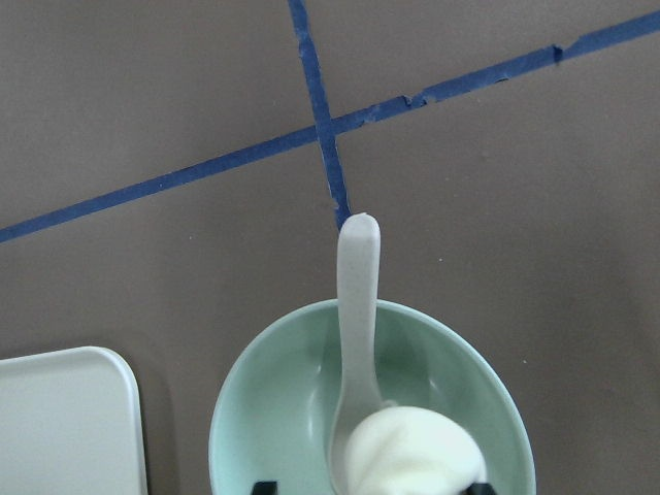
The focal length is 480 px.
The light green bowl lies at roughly 24.0 cm from the camera.
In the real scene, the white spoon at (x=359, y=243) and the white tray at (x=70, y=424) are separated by 22.4 cm, point to point.
